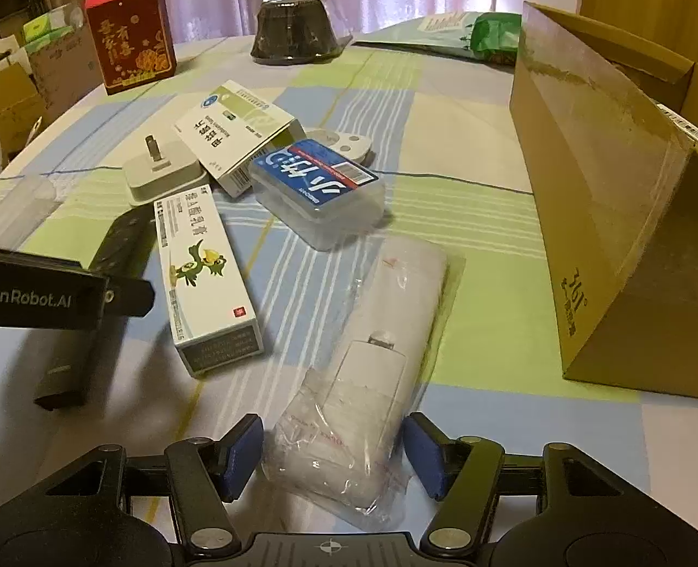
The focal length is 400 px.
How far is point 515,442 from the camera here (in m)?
0.16

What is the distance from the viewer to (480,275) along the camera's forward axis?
224 mm

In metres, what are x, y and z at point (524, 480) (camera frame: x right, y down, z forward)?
(0.043, 0.046, 0.083)

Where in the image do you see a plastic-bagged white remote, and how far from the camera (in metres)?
[375, 360], 0.167 metres

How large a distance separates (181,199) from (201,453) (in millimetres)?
189

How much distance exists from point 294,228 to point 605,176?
0.18 metres

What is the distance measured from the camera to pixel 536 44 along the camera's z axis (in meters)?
0.26

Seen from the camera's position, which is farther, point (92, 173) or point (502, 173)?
point (92, 173)

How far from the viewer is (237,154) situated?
267mm

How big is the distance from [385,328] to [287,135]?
0.548ft

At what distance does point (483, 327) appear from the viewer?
200 millimetres

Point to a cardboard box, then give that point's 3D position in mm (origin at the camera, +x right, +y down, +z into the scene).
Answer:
(619, 187), at (110, -42, 137)

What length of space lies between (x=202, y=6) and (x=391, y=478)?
1.68 meters

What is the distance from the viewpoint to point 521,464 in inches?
3.37

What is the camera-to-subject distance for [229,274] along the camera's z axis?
18.9 centimetres

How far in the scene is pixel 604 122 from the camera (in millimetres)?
148

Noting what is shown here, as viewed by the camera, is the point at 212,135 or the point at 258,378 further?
the point at 212,135

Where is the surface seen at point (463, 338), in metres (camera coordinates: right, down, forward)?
(0.057, 0.027, 0.195)

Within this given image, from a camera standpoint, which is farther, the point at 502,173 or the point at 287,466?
the point at 502,173
